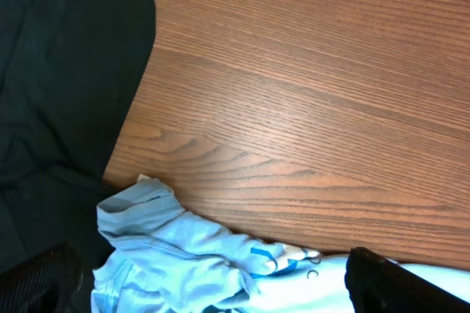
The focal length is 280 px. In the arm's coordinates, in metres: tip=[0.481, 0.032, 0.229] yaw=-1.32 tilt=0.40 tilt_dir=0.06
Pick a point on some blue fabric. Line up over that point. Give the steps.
Blue fabric: at (184, 266)
Going straight down, the gripper lands at: (195, 173)
Offset right in the image ~ -0.012 m
Offset up in the image ~ -0.101 m
Image right, in the arm's axes = (cos(yaw), sin(yaw)) = (cos(-1.32), sin(-1.32)) = (0.248, -0.969)
Image up, in the arm's axes = (-sin(yaw), cos(yaw)) = (0.969, 0.248)
Move = offset right * image right + offset up * image up = -0.012 * (0.248, -0.969) + (-0.101) * (0.969, 0.248) = (-0.101, -0.013) m
Target = tip + move = (0.481, 0.032) + (-0.101, -0.013) = (0.380, 0.019) m
Length of the move = sqrt((-0.101)**2 + (-0.013)**2) = 0.102 m
Lined up already (within 0.02 m)? 0.102 >= 0.02, so no
